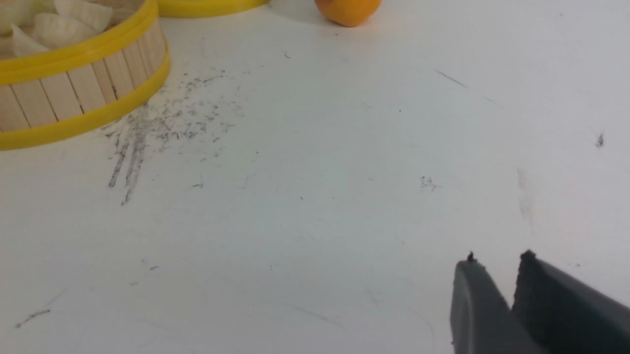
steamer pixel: (74,83)
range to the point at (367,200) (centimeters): 31
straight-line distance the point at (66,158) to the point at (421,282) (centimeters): 28
